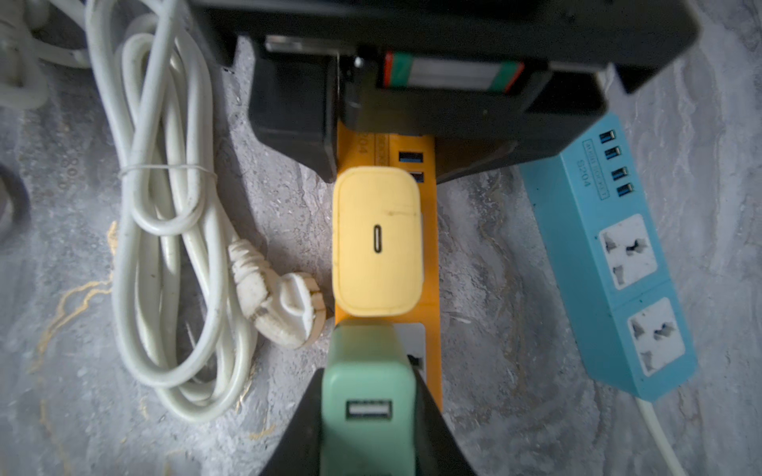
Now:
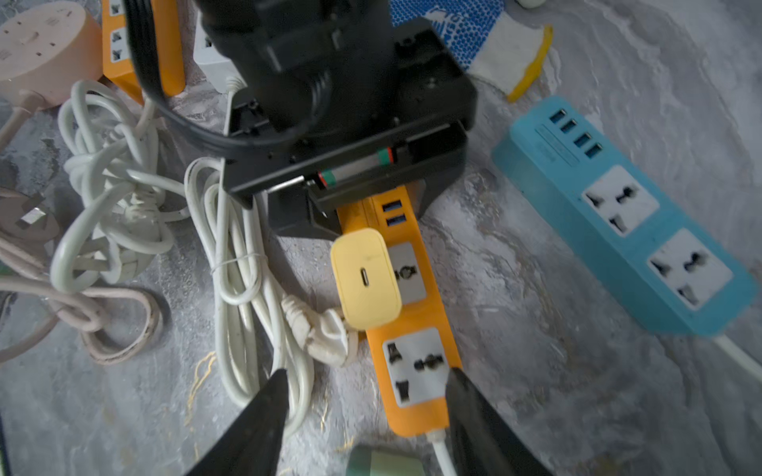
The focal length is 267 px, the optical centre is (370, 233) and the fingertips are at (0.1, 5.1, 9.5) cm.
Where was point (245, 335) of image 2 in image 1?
[165, 279]
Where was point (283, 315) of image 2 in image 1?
[228, 265]
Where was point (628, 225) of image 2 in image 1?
[626, 280]
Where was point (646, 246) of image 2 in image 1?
[633, 304]
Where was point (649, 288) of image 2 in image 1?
[619, 344]
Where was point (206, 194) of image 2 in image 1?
[128, 44]
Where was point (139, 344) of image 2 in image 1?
out of view
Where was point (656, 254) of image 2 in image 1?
[637, 315]
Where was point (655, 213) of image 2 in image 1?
[650, 275]
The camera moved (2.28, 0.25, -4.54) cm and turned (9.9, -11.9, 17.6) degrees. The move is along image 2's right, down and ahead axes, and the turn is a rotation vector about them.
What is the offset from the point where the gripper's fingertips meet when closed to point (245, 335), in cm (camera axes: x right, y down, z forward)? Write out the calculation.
In image 1: (165, 279)
Lens distortion: small, but non-square pixels can throw off triangulation
Depth by eye ≈ 18.0 cm
Right of the camera ≈ -8.4 cm
Down from the camera ≈ 6.4 cm
From the fingertips = (right, down, depth) - fingertips = (-8.4, 6.4, 18.0) - (0.1, 5.1, 9.5) = (-8.5, 1.3, 8.5) cm
Between the fingers? no
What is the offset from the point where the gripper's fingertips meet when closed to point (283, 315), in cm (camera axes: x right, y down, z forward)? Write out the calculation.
In image 1: (228, 265)
Lens distortion: small, but non-square pixels can throw off triangulation
Depth by eye ≈ 17.5 cm
Right of the camera ≈ -5.7 cm
Down from the camera ≈ 5.0 cm
From the fingertips = (right, down, depth) - fingertips = (-5.7, 5.0, 17.5) - (0.1, 5.1, 9.5) = (-5.8, -0.1, 8.0) cm
Between the fingers? no
